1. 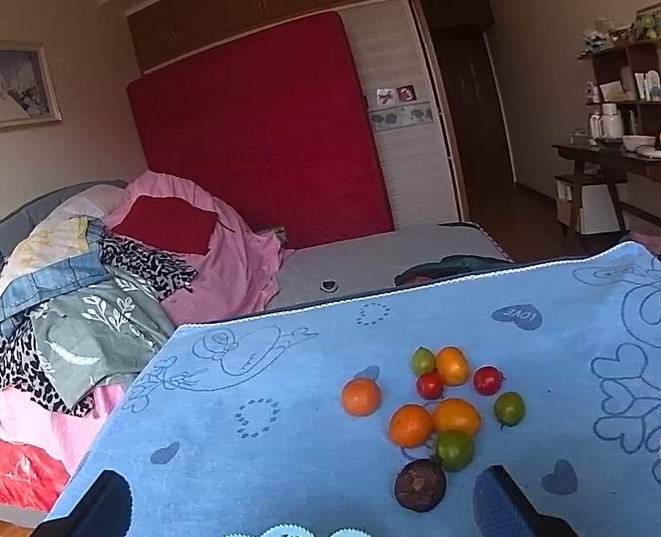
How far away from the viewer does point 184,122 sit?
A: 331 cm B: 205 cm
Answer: A
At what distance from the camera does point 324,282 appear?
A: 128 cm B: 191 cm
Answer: B
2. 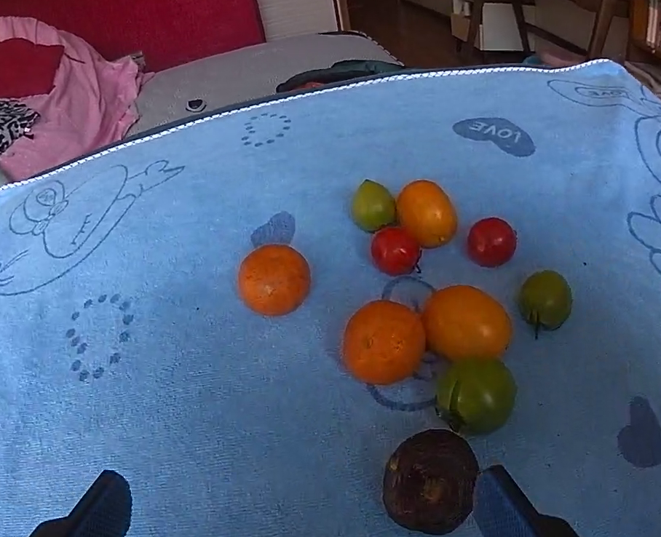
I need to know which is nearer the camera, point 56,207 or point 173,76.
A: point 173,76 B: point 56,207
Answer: B
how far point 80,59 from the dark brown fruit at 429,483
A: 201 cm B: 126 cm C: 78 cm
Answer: A
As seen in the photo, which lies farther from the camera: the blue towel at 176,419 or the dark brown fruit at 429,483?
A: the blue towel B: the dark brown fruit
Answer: A
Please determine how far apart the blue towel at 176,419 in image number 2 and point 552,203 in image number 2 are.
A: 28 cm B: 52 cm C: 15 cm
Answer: A
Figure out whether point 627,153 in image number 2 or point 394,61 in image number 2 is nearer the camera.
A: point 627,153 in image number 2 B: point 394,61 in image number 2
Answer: A
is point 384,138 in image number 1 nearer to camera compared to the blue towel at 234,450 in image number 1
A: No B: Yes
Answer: A
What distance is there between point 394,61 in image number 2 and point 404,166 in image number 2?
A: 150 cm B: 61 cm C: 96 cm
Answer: A
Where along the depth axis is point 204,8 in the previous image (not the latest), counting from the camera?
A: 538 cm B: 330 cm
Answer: B
